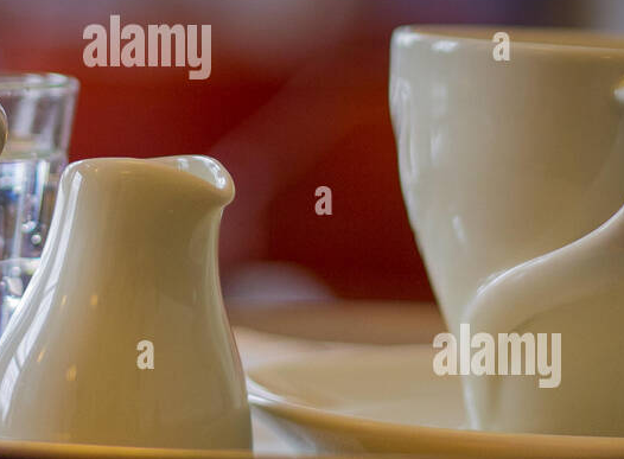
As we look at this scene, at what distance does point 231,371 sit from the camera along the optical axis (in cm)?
36

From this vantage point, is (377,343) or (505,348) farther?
(377,343)

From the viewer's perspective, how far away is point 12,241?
0.42 m

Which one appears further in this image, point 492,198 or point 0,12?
point 0,12

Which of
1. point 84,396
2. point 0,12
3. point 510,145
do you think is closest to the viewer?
point 84,396

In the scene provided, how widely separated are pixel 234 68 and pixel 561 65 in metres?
1.50

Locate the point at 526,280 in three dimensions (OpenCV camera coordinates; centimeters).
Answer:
(6, 1, 39)

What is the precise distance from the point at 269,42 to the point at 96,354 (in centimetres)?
212

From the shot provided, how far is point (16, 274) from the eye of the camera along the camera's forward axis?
42 cm

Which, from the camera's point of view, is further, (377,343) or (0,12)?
(0,12)

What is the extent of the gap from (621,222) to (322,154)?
932mm

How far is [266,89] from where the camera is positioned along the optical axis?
70.6 inches

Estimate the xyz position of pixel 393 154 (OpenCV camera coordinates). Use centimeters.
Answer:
(7, -6, 126)

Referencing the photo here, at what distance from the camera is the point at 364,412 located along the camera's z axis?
1.42 ft

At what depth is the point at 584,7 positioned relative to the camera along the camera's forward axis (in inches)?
109

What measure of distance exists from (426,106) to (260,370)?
0.32 ft

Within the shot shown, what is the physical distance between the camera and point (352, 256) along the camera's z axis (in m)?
1.52

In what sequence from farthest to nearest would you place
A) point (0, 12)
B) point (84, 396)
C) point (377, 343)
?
point (0, 12)
point (377, 343)
point (84, 396)

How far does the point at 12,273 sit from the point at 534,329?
147 mm

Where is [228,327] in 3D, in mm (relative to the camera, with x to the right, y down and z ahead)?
(-21, 24, 365)

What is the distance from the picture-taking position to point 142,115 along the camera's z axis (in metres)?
1.72

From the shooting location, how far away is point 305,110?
1.70m
